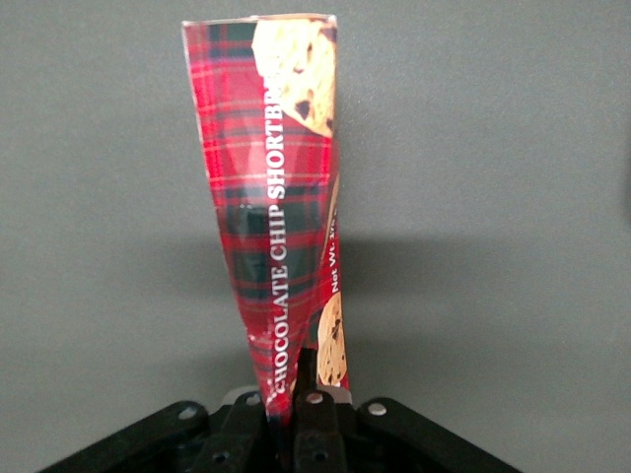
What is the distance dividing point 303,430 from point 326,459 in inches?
0.55

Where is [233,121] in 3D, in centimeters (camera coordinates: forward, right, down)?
(8.3, -1.9, -2.6)

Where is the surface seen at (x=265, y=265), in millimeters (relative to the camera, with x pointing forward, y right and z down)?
(90, -12, 6)

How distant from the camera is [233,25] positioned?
0.259 feet

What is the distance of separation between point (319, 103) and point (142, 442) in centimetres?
9.4

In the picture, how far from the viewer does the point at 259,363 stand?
0.325 ft

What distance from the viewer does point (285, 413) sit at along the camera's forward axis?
0.345 feet

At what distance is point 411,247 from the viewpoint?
17.7 centimetres

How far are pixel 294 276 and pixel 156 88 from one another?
0.406ft

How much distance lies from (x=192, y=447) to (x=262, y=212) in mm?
69

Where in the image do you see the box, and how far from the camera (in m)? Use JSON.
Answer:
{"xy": [277, 197], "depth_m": 0.086}

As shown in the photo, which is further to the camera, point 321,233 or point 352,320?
point 352,320

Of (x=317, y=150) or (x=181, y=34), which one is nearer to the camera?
(x=317, y=150)

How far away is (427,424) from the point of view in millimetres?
102

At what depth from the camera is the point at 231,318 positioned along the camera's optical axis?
0.19 meters

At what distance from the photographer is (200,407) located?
0.11 metres

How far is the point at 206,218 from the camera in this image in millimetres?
177

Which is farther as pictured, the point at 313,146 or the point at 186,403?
the point at 186,403
